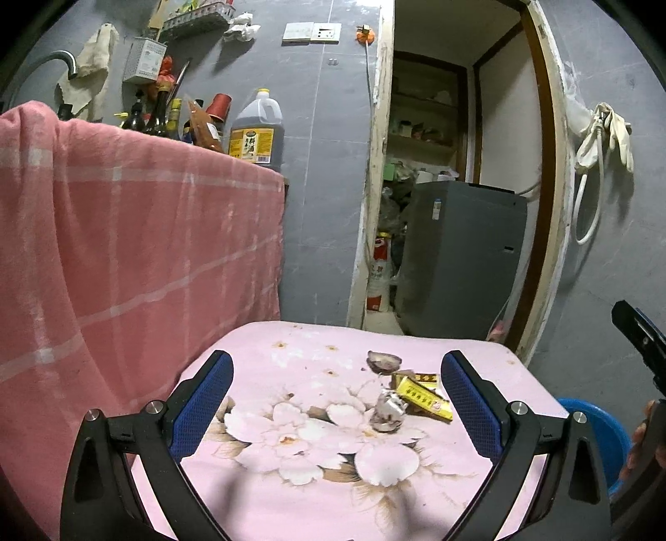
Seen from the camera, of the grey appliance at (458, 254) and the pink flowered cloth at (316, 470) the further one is the grey appliance.
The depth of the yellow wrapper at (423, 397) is 22 centimeters.
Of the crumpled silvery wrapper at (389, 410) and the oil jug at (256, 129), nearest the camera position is the crumpled silvery wrapper.
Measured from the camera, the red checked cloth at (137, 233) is 16 centimeters away.
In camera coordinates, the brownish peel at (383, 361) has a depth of 30 centimeters.
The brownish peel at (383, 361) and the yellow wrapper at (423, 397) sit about 8 centimeters from each other.
